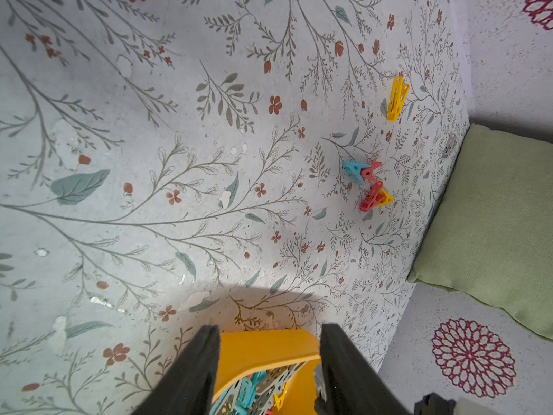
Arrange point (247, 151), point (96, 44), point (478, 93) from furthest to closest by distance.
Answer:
point (478, 93) > point (247, 151) > point (96, 44)

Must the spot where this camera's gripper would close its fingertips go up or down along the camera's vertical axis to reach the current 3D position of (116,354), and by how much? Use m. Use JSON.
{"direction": "down", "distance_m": 0.065}

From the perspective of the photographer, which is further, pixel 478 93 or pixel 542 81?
pixel 478 93

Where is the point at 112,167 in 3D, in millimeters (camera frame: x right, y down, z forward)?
(-111, -25, 157)

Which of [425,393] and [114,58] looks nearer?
[114,58]

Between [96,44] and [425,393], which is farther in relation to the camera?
[425,393]

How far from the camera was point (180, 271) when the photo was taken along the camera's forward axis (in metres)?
0.208

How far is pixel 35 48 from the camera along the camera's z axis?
0.121 m

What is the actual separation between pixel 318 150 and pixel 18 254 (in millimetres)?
264

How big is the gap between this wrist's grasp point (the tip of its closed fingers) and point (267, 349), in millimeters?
181

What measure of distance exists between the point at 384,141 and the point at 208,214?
0.300 metres

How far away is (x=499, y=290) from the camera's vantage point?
523 millimetres

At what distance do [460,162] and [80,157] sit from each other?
766 millimetres

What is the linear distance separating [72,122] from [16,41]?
0.130 ft

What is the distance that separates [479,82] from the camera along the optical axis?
1.744 feet

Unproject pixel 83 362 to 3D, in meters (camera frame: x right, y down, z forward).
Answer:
(-0.147, 0.111, 0.176)

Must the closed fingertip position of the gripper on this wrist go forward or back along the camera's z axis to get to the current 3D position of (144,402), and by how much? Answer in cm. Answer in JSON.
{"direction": "back", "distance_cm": 3.8}

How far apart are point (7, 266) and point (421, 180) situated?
0.609 meters

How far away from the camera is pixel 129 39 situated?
144 mm

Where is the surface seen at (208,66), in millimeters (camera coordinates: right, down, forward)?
(-52, -102, 178)

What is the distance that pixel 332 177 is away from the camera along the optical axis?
1.013 ft

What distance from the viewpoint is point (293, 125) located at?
0.245m

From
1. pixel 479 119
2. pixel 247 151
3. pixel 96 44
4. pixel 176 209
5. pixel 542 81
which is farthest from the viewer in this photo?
pixel 479 119

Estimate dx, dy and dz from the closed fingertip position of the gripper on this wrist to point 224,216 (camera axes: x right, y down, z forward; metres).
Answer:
(-0.050, -0.042, 0.126)

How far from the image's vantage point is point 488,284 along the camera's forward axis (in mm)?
530

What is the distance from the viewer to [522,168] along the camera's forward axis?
52.4 centimetres

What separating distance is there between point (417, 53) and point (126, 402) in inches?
21.42
